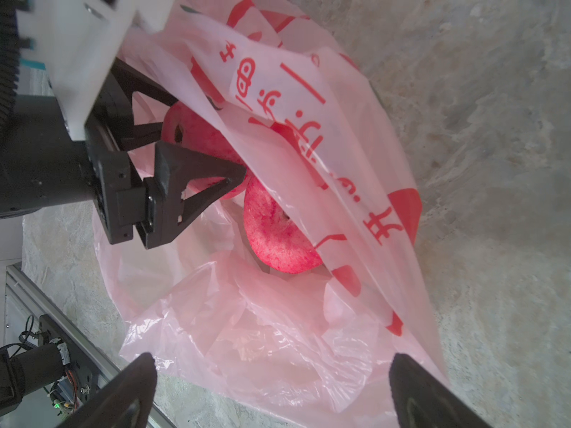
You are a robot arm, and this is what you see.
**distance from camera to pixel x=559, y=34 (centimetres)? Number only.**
15.2

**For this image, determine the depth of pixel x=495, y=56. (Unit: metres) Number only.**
0.164

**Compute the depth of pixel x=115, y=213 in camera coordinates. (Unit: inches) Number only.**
5.1

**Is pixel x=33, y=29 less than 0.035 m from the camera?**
no

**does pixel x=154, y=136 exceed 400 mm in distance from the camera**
no

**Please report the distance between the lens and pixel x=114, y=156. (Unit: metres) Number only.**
0.117

